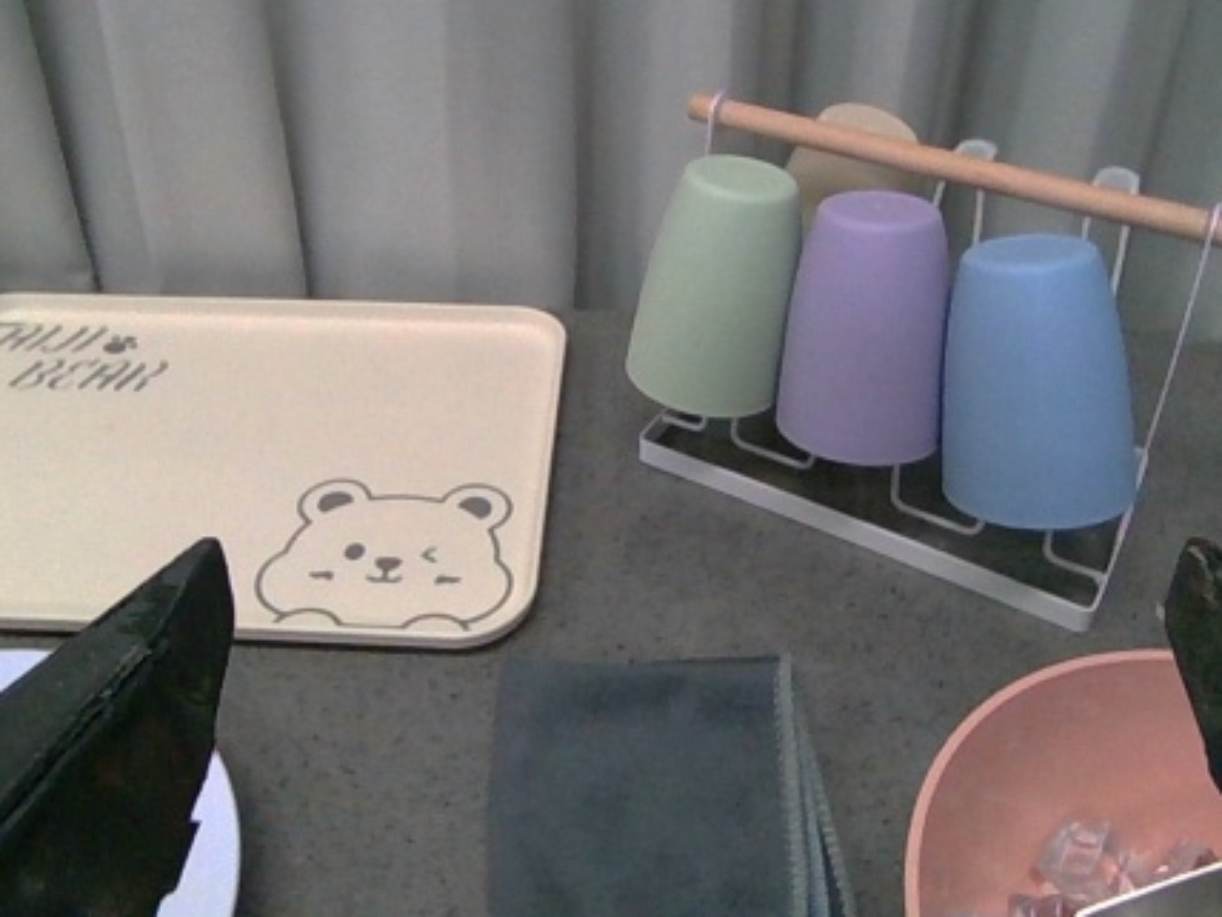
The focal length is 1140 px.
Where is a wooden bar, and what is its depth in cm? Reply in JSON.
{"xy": [983, 172], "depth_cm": 50.6}
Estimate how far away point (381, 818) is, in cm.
41.7
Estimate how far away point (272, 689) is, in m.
0.470
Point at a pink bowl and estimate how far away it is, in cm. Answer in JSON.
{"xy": [1040, 815], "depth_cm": 36.8}
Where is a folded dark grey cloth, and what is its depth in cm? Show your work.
Location: (655, 815)
Edges: (487, 825), (830, 818)
Apparent span = sqrt((830 - 487)^2 + (825 - 818)^2) = 343 px
Real span: about 12.3 cm
Depth = focal length * real span / apparent span = 1140 * 12.3 / 343 = 40.9 cm
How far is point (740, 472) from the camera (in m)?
0.580
